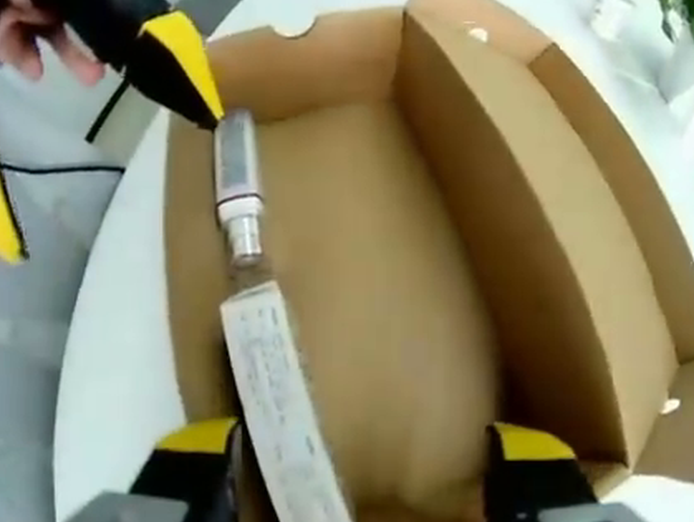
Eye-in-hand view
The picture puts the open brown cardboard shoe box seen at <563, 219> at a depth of 13 cm.
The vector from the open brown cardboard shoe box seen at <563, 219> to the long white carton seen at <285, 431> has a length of 15 cm.
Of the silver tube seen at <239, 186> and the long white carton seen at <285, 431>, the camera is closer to the long white carton.
